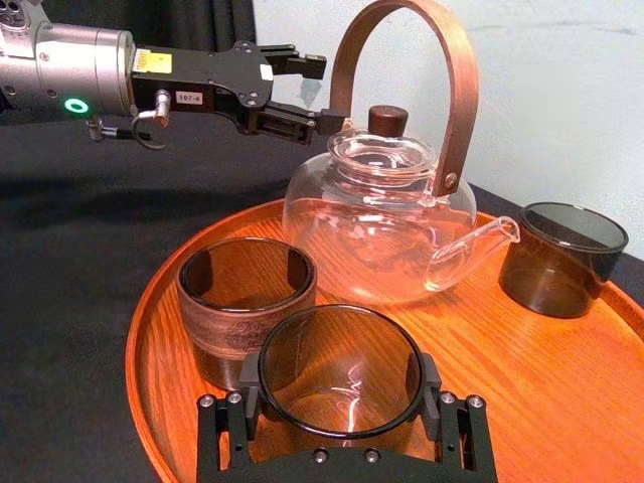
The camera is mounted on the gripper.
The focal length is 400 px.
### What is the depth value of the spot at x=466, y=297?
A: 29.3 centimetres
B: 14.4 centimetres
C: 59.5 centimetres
A

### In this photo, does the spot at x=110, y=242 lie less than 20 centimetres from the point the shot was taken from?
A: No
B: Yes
A

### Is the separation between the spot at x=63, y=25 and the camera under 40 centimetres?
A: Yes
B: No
A

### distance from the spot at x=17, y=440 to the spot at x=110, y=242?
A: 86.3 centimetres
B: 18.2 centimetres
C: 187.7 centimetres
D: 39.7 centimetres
B

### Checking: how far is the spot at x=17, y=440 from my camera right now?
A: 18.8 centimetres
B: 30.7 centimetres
A

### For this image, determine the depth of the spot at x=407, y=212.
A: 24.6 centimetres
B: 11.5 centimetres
A

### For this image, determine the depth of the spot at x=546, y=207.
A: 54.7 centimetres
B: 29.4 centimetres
B

